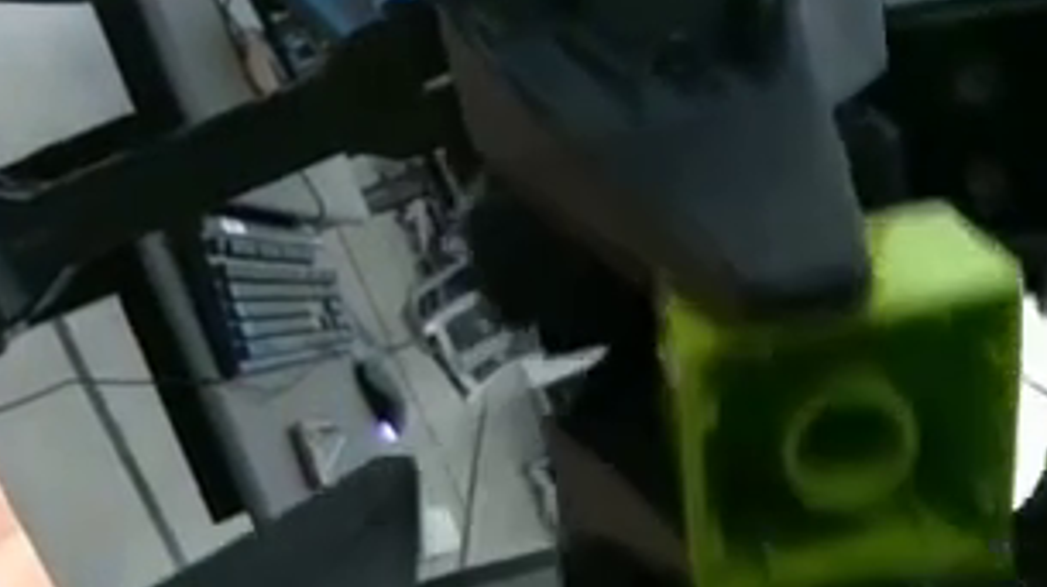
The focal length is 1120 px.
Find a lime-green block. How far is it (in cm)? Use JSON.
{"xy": [842, 413], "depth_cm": 9.7}
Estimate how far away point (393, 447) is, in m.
1.528
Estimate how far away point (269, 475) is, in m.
1.044
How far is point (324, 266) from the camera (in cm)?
138.8
